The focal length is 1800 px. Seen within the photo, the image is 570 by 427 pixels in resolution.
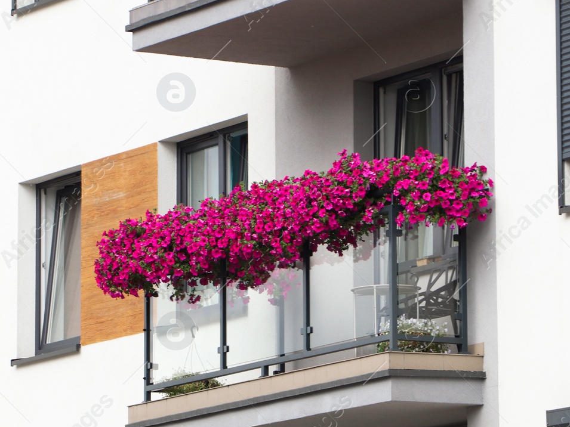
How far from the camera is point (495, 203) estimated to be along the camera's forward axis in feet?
43.1

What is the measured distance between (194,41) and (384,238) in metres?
3.05

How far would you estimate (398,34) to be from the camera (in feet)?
48.2

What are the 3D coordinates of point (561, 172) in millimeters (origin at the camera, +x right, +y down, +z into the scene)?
(1950, -292, 12636)

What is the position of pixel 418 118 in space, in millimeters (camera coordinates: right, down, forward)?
(1094, -774, 14688)

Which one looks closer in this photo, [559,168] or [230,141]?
[559,168]

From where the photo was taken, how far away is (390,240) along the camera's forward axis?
13.1 m

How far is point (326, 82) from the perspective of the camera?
15.4m

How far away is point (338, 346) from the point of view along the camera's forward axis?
44.1 ft

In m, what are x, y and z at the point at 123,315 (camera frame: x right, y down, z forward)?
(-1.52, 0.95, 16.84)

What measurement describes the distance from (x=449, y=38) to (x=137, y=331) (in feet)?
14.2

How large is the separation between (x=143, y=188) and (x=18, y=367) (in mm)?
2387

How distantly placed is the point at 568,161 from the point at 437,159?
0.96 metres

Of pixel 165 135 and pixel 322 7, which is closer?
pixel 322 7

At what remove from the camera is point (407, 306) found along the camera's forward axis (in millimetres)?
13245

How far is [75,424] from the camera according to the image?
17.1m

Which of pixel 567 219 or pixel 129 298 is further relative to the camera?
pixel 129 298

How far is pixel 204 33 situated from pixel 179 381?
9.59 feet

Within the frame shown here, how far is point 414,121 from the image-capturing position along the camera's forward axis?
1472cm

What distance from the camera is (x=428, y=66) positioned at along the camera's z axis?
572 inches

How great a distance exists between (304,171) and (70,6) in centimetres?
445
